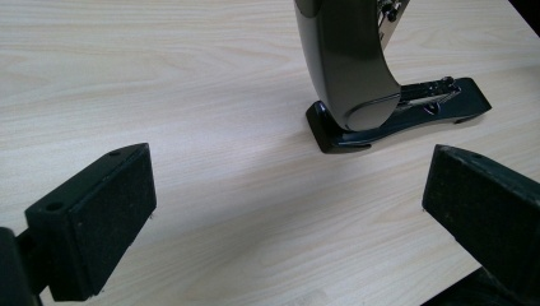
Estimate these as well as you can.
- I'd like the distance from the camera to the spot at x=438, y=239. Use inches. Roughly is fine.
- Roughly 9 inches from the viewpoint.
- How far into the scene is the spot at x=182, y=287, counting from the camera? Use inches. Roughly is fine.
- 7 inches, roughly.
- Compare the depth of the spot at x=32, y=235 and the spot at x=296, y=288; which is closer to the camera?
- The spot at x=32, y=235.
